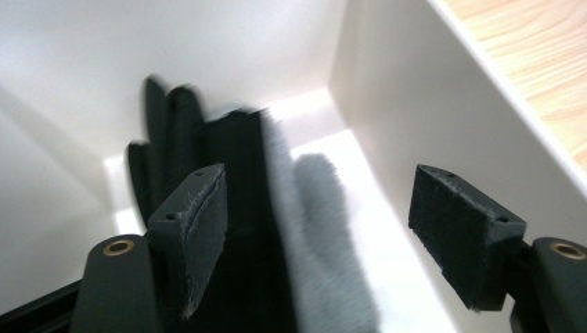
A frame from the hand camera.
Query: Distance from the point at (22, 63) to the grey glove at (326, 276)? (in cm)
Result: 23.0 centimetres
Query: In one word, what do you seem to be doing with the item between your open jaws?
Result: Grasping
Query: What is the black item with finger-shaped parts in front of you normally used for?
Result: It is normally worn to cover and protect a hand.
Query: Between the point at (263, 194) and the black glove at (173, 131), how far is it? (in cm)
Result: 8.4 centimetres
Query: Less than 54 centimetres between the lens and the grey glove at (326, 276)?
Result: yes
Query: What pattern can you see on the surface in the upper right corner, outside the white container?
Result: Light wood grain
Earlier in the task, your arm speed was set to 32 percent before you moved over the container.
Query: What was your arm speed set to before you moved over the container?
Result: Your arm speed was set to 32 percent.
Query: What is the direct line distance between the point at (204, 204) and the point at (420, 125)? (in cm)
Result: 14.6 centimetres
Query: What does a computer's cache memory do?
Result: It keeps frequently used data close at hand so the processor can get it quickly.
